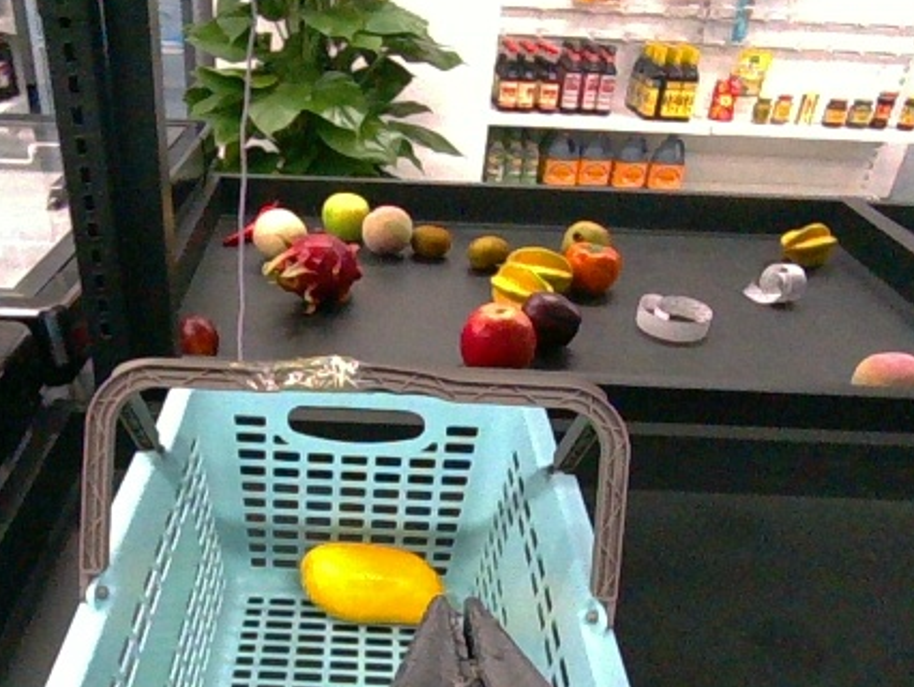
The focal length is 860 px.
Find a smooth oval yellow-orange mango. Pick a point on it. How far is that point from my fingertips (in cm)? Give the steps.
Where the fingertips would meet: at (446, 616), depth ≈ 10.2 cm
Smooth oval yellow-orange mango: at (370, 582), depth ≈ 70.1 cm
Ahead = object depth − fingertip depth = 70.1 − 10.2 = 59.9 cm
Right of the fingertips ≈ -0.2 cm
Down from the fingertips ≈ 8.1 cm
Straight-line distance = √(ahead² + right² + down²) = √(59.9² + (-0.2)² + 8.1²) = 60.4 cm
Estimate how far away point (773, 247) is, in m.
1.590
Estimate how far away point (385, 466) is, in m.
0.717
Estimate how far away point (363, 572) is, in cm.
70.6
